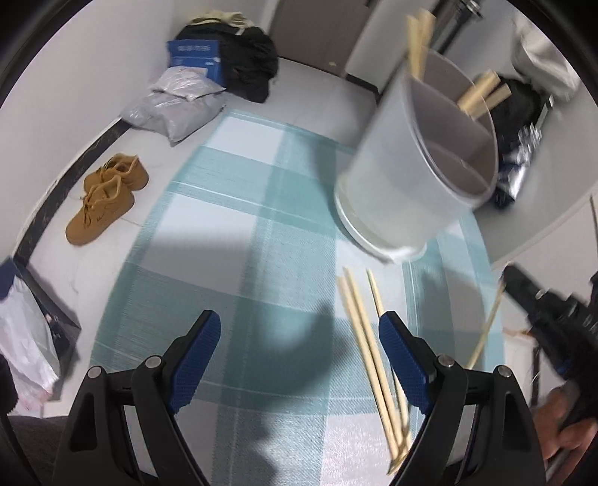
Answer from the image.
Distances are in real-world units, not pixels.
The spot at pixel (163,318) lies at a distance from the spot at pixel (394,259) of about 0.198 m.
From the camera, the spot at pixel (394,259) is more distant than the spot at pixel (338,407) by 0.070 m.
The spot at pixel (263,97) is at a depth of 1.031 m.
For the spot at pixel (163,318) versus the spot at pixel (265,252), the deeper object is the spot at pixel (265,252).
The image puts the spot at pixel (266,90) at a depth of 1.004 m.
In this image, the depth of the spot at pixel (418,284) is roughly 0.214 m.
